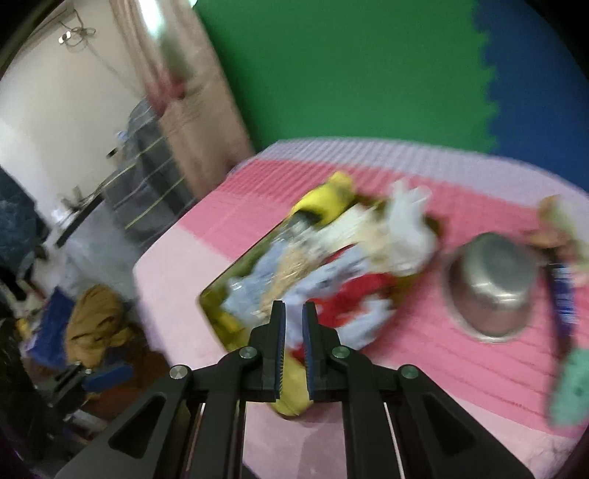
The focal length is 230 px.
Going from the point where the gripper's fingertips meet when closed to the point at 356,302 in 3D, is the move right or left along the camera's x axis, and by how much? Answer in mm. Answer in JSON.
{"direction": "right", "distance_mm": 54}

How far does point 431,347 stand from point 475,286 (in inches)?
2.78

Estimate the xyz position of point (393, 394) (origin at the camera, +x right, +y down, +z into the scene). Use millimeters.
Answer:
(35, 49, 61)

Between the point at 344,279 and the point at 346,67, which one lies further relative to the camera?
the point at 346,67

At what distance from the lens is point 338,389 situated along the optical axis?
0.065m

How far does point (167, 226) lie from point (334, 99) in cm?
82.1

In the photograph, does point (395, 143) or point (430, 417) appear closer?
point (430, 417)

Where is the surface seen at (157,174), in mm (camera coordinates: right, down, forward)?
(-580, -327, 819)

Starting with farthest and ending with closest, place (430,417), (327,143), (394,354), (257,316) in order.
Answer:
(327,143), (257,316), (394,354), (430,417)

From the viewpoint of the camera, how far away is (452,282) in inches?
7.67

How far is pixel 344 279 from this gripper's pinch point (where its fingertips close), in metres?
0.084

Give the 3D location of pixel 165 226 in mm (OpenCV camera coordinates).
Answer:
(-559, -107, 886)

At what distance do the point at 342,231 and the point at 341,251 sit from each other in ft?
0.151

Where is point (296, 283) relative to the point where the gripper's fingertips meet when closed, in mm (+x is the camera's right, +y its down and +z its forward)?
(3, -6, 79)

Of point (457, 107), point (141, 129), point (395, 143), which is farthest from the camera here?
point (141, 129)

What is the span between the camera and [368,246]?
20.6cm

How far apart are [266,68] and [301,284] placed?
65.3 centimetres

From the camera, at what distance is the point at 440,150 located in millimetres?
372

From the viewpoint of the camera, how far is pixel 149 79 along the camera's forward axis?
1.540 feet

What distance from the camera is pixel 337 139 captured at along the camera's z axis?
552 mm

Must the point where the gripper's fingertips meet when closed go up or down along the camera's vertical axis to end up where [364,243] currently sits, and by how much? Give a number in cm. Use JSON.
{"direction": "up", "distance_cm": 4.4}

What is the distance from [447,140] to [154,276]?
68.1 centimetres

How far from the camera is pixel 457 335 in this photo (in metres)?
0.161

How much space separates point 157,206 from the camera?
2.740ft

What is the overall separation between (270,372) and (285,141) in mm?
720

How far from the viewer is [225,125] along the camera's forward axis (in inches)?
25.95

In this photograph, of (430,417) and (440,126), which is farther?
(440,126)
